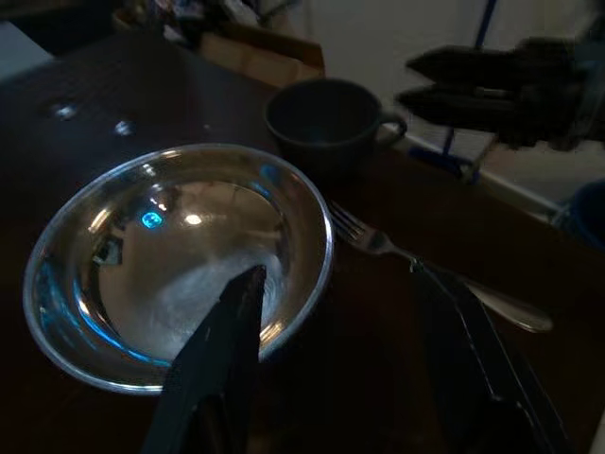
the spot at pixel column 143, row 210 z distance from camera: 25.6 cm
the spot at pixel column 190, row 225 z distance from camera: 26.1 cm
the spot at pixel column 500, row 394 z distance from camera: 6.4 cm
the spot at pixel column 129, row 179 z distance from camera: 25.7 cm
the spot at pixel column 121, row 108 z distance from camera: 44.2 cm
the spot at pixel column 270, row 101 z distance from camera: 32.9 cm
